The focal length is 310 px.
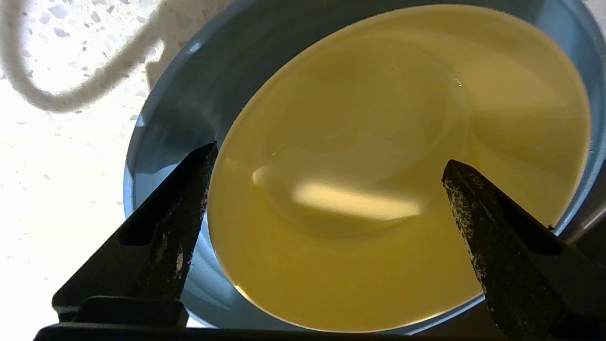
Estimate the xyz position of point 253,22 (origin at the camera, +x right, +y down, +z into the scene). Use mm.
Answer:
(-17, -51, 102)

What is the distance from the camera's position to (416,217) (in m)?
0.15

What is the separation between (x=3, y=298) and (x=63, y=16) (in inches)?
6.00

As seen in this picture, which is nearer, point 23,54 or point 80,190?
point 23,54

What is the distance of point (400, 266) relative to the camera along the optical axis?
139mm

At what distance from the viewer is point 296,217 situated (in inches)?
5.37

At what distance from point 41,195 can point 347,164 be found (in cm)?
12.8

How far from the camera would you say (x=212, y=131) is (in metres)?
0.12

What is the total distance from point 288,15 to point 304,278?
10.1 centimetres

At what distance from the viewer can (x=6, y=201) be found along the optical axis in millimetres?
125

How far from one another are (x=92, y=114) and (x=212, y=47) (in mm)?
51

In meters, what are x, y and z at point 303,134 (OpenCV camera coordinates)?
(-0.001, -0.016, 0.123)

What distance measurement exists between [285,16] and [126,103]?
65 millimetres

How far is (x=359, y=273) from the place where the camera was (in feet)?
0.45

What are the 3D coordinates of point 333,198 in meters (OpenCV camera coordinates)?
(0.012, 0.010, 0.138)

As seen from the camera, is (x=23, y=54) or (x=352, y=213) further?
(x=352, y=213)

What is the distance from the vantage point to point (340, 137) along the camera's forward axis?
0.413 ft

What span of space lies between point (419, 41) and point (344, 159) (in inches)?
2.07

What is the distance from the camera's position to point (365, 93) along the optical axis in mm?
118

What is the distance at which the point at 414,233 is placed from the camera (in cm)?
14.4
